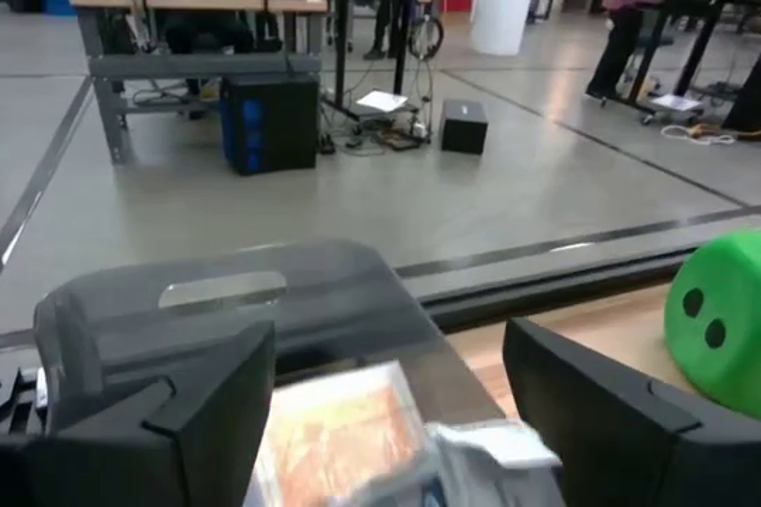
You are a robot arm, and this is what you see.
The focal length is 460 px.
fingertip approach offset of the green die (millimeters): 114
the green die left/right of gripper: right
